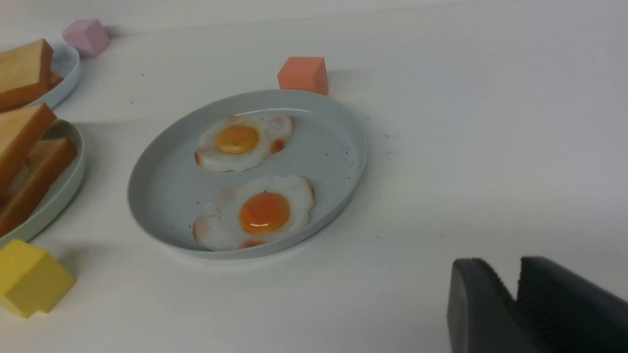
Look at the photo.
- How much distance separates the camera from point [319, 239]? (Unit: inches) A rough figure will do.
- ~12 inches
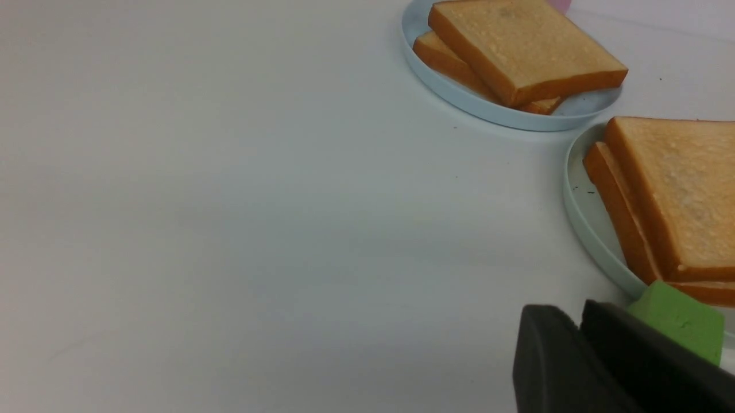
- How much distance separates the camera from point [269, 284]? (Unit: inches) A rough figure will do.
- ~10 inches
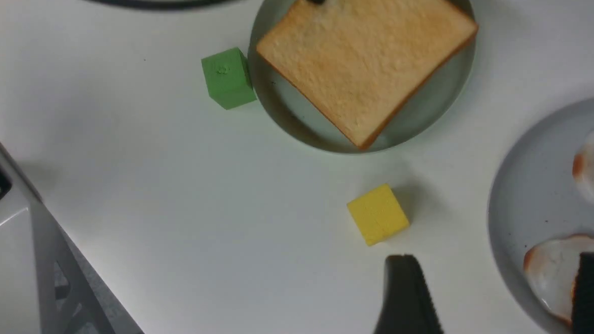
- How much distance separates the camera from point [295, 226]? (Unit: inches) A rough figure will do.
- ~15 inches
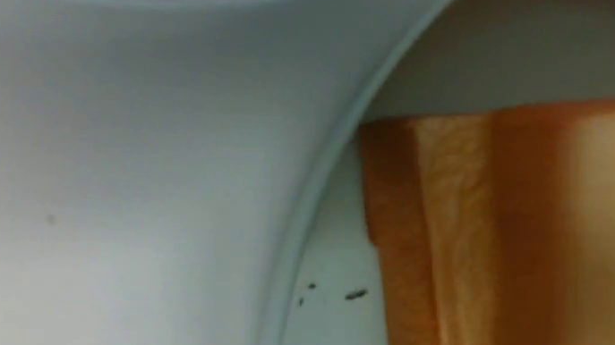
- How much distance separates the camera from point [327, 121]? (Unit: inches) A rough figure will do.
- ~6 inches
